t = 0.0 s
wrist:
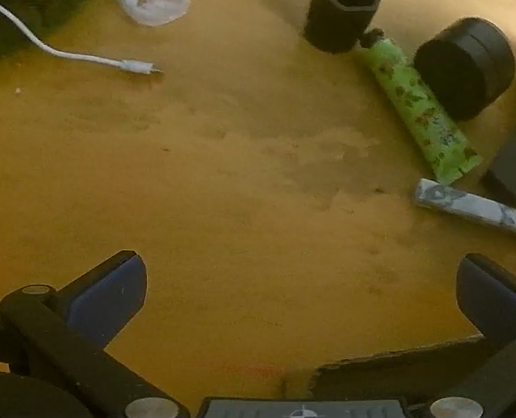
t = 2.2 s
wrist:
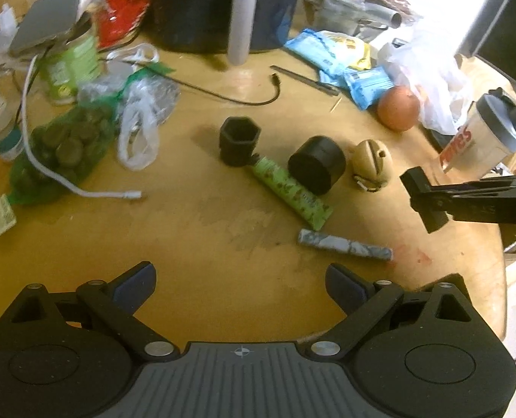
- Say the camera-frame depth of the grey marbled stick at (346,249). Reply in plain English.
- I'd estimate 27.4 cm.
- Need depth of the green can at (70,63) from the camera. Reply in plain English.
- Maybe 25.5 cm.
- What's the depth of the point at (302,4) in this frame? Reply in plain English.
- Roughly 47.0 cm.
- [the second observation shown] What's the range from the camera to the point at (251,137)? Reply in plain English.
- About 29.3 cm.
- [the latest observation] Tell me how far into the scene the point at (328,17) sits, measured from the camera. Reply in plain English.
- 43.5 cm from the camera.
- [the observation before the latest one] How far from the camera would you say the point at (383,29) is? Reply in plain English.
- Roughly 32.1 cm.
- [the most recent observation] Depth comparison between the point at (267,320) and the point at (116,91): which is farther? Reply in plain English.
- I'd go with the point at (116,91).
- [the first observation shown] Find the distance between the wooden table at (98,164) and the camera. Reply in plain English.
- The wooden table at (98,164) sits about 25.3 cm away.
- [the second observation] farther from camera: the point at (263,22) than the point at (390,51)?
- no
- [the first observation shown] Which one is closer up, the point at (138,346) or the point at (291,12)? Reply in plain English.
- The point at (138,346), I think.
